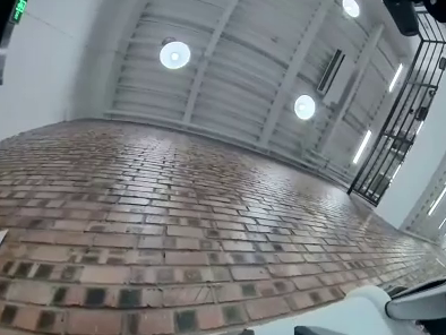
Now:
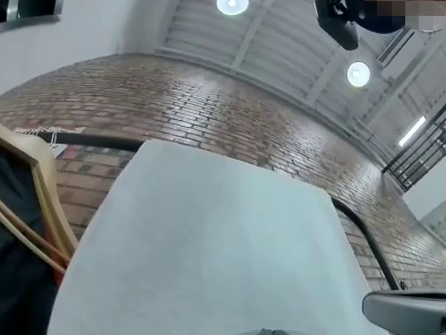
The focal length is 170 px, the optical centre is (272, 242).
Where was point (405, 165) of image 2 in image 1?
[368, 181]
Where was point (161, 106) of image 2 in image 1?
[108, 180]
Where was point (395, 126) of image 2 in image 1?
[345, 146]
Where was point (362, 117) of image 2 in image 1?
[314, 146]
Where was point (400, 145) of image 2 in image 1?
[354, 163]
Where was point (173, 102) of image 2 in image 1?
[123, 171]
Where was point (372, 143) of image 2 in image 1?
[329, 168]
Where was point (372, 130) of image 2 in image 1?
[326, 157]
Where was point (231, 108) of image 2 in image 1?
[192, 167]
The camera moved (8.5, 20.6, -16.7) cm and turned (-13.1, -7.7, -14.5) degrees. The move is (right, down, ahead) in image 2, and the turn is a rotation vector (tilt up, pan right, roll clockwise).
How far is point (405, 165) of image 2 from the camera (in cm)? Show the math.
Same point in image 1: (368, 181)
Lens distortion: too large to triangulate
Depth by eye: about 300.4 cm
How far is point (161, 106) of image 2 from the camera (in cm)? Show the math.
Same point in image 1: (108, 180)
Lens distortion: too large to triangulate
Depth by eye: about 69.8 cm
